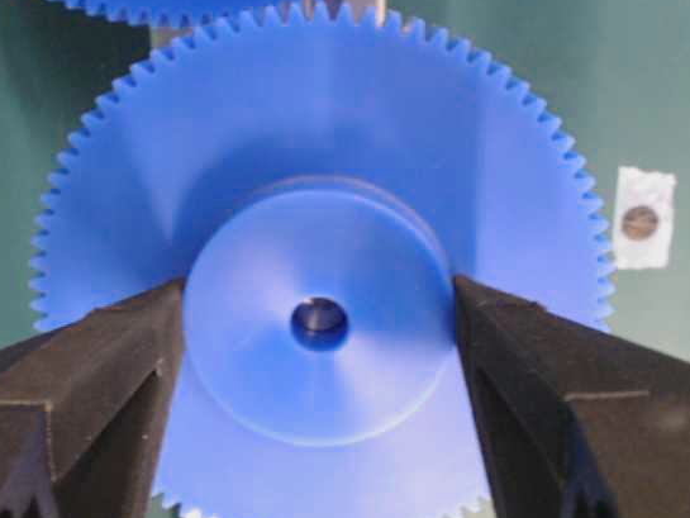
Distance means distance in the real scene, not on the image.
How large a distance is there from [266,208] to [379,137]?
0.091 ft

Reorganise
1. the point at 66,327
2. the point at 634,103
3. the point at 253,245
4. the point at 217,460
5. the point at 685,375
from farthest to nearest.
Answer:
1. the point at 634,103
2. the point at 217,460
3. the point at 253,245
4. the point at 66,327
5. the point at 685,375

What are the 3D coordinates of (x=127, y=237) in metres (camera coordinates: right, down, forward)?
(-0.045, -0.004, 0.167)

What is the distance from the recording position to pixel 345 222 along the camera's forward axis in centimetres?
15.5

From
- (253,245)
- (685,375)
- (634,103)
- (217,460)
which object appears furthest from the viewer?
(634,103)

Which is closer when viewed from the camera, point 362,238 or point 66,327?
point 66,327

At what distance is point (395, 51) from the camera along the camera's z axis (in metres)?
0.16

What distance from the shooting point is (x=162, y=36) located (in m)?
0.21

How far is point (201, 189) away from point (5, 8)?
0.381ft

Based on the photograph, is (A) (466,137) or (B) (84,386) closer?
(B) (84,386)

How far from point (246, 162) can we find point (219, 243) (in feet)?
0.06

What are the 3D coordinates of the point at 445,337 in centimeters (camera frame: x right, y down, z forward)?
(2.0, 1.5, 15.9)

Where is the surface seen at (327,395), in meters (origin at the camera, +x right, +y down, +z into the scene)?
(-0.004, 0.028, 0.165)

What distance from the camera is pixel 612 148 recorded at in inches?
9.71

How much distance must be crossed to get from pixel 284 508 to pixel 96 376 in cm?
7.9

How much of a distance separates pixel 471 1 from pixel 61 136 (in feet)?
0.42

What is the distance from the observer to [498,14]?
23.4cm

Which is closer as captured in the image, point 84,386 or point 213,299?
point 84,386

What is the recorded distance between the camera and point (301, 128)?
0.16 metres

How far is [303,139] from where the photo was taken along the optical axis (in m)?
0.16

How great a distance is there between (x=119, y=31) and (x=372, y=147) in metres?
0.11

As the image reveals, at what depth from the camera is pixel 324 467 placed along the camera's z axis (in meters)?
0.18

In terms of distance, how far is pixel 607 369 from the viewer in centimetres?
10.5
